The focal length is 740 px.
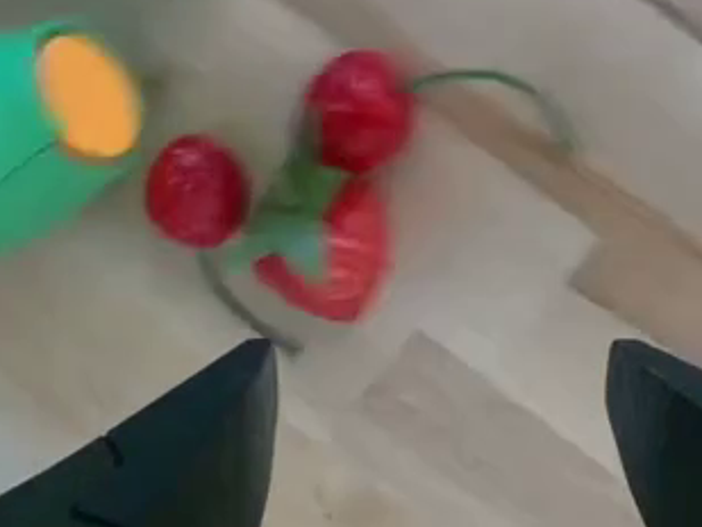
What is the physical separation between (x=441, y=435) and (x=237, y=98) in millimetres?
96

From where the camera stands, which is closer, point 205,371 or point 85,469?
point 85,469

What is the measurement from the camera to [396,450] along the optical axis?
0.617ft

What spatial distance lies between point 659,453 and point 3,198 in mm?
139

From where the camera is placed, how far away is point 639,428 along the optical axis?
0.094m

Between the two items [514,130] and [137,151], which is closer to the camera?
[514,130]

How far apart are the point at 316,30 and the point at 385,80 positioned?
0.027 metres

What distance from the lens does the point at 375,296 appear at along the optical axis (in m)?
0.178

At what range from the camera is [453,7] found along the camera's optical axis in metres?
0.156

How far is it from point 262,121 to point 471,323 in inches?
2.71

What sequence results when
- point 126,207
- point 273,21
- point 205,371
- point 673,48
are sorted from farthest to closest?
point 126,207, point 273,21, point 673,48, point 205,371

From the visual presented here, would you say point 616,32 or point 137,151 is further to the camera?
point 137,151

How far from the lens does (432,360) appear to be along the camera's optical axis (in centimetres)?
17.9

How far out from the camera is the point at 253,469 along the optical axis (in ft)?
0.299

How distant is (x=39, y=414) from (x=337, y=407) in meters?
0.092

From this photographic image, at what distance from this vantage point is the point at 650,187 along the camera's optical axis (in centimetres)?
15.3

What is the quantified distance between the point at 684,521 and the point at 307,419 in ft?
0.396

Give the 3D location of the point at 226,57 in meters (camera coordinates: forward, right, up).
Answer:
(0.174, -0.029, 0.048)

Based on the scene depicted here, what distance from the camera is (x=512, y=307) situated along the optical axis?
6.66 inches

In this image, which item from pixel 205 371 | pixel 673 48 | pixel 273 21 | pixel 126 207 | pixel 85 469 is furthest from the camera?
pixel 126 207

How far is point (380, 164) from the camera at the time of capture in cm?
16.1

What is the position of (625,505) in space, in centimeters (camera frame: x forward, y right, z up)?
(17.3, 6.6, -5.8)

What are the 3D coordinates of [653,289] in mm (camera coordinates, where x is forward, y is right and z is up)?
(159, 67, -6)
